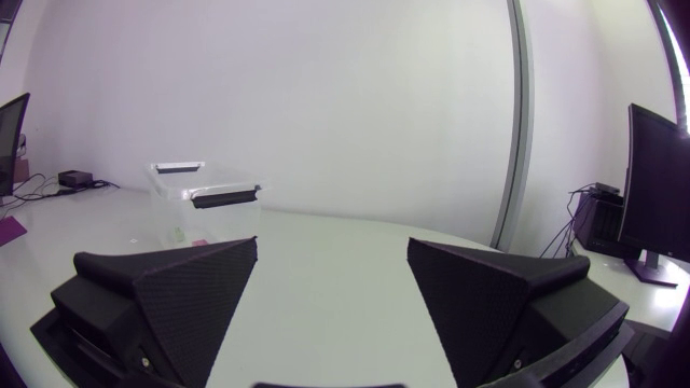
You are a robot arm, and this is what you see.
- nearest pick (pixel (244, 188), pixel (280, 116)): Pixel (244, 188)
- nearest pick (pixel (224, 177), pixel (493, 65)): Pixel (224, 177)
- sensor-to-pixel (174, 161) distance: 77.8 centimeters
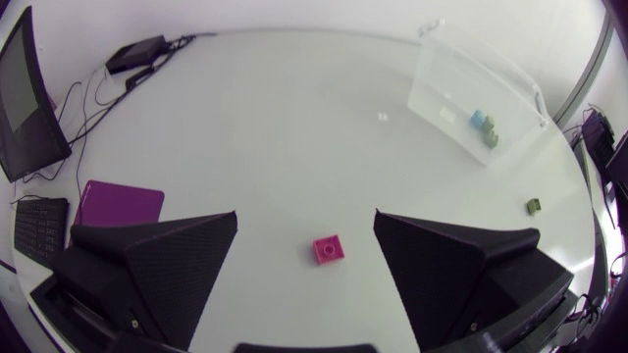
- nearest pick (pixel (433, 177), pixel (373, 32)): Pixel (433, 177)
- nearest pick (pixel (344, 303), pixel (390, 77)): Pixel (344, 303)
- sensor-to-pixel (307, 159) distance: 35.5 centimeters
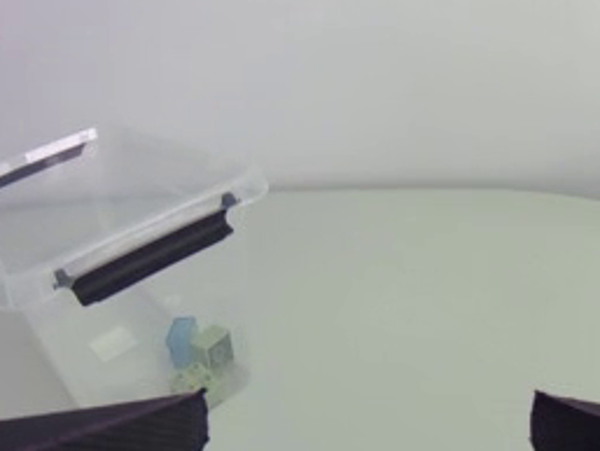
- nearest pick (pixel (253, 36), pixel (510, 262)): Pixel (510, 262)
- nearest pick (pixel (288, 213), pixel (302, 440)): Pixel (302, 440)
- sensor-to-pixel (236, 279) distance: 36.9 centimeters
